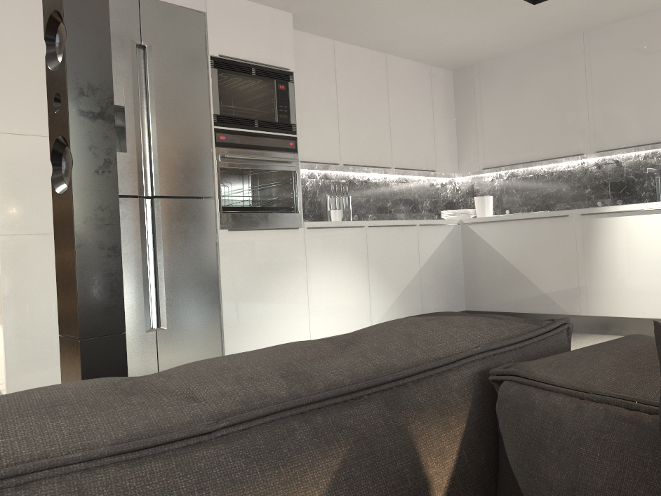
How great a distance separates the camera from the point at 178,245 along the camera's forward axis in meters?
3.81

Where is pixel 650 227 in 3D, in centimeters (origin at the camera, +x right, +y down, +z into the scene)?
(234, -15, 433)

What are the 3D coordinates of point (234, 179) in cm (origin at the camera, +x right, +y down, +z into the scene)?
(-62, -45, 410)

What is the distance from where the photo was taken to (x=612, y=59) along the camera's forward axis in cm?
482

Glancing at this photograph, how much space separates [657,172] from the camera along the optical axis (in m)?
4.70

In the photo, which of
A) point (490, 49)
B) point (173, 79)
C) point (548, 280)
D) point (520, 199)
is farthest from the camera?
point (520, 199)

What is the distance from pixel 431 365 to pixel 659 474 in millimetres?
258

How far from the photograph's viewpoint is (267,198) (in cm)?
426

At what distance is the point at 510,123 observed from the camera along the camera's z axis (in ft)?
18.3

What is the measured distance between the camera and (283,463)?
545 millimetres

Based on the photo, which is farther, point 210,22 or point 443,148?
point 443,148

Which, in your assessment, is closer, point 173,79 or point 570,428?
point 570,428

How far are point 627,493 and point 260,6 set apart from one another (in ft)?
14.0

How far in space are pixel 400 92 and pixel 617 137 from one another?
1.92 m

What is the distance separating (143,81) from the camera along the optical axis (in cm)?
375

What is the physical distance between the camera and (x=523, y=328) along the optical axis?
0.80 meters

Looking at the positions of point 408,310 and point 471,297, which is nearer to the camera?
point 408,310

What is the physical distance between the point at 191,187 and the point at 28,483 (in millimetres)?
3513

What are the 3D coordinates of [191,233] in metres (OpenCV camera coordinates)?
(-0.84, -0.09, 3.88)

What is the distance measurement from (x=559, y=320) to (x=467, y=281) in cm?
487

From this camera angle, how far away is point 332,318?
4584 millimetres

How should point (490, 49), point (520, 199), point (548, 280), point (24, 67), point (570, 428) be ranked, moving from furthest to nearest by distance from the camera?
point (520, 199) > point (490, 49) > point (548, 280) > point (24, 67) > point (570, 428)

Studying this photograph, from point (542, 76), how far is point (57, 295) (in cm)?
510
